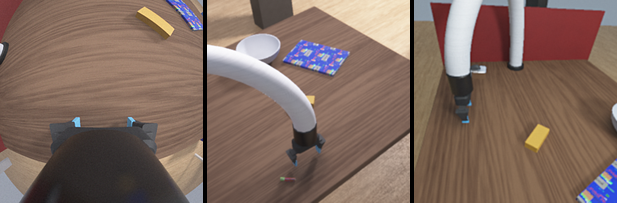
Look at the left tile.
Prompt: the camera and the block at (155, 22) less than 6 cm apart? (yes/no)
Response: no

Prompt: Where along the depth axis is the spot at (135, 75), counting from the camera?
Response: 14.7 cm

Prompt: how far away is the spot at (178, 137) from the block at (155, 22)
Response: 26.7 cm

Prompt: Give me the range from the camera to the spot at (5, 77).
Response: 16.3 cm

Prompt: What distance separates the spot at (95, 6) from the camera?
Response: 13.5 cm

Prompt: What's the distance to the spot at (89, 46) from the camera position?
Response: 14.6 cm

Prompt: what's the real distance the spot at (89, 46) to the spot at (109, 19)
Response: 8.3 cm

